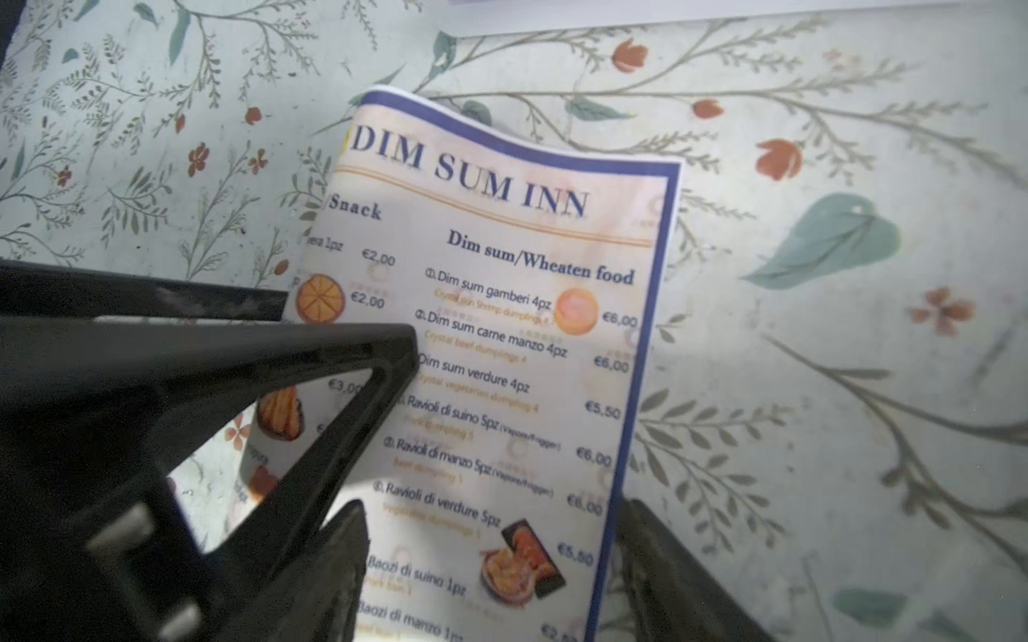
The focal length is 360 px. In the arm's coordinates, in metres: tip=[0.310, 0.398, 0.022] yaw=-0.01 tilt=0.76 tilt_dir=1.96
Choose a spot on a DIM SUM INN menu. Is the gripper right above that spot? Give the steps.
DIM SUM INN menu: at (480, 237)
Spot straight below the gripper: (514, 509)
Gap right in the image: about -0.011 m
Gap up in the image: about 0.080 m
Image right, in the arm's axes = (cos(yaw), sin(yaw)) = (cos(-0.01), sin(-0.01)) = (1.000, -0.010)
Image up, in the arm's axes = (-sin(yaw), cos(yaw)) = (0.010, 1.000)
Move = gap right * image right + gap up * image up = -0.011 * (1.000, -0.010) + 0.080 * (0.010, 1.000) = (-0.010, 0.080) m
New position = tip + move = (0.310, 0.398) + (-0.010, 0.080) = (0.300, 0.478) m
Length of the move = sqrt((-0.010)^2 + 0.080^2) = 0.081 m
Lined up (within 0.02 m)? 0.081 >= 0.02, so no
